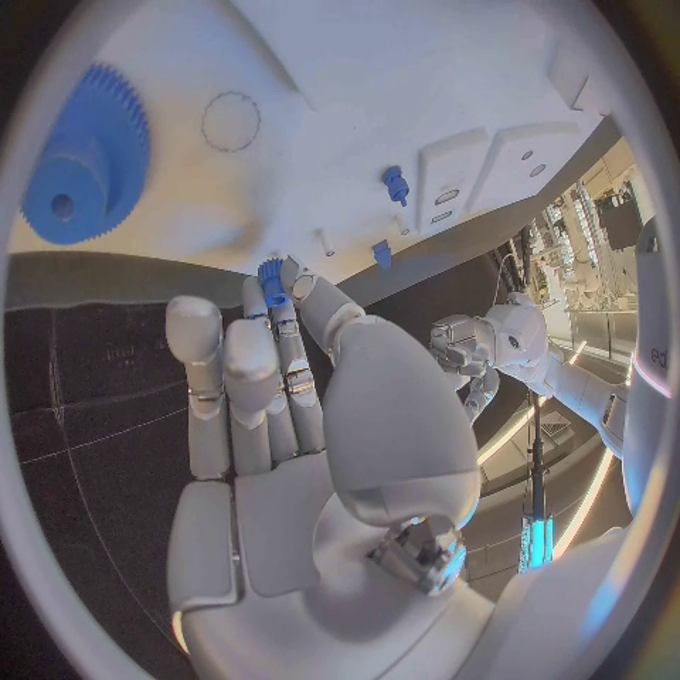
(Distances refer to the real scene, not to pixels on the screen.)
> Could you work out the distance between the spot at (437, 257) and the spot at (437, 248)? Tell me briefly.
approx 0.064 m
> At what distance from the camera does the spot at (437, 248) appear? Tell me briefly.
0.306 m.
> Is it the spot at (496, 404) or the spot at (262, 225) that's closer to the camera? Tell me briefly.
The spot at (262, 225), by the look of it.
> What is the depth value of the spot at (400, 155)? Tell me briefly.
Depth: 0.093 m.
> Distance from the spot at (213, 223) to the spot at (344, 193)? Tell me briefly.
About 0.086 m.
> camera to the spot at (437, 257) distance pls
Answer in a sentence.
The depth is 0.361 m.
